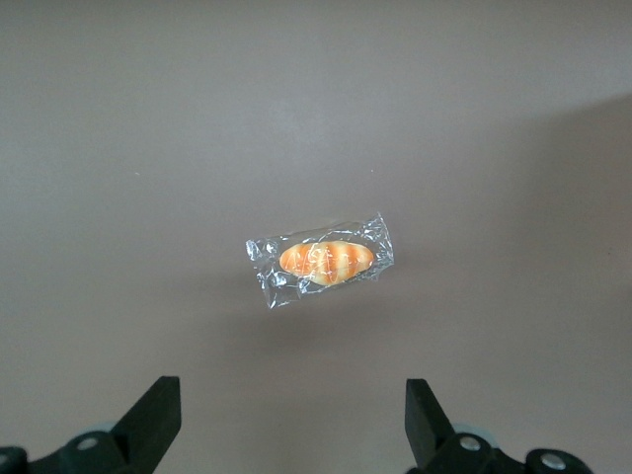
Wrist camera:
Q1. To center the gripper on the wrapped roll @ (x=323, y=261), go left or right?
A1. I'd say right.

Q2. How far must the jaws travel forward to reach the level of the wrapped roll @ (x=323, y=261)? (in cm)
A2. Something like 36.1 cm.

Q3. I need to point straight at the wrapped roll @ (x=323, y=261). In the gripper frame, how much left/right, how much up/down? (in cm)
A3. It's 2.1 cm to the right and 3.4 cm down in the gripper's frame.

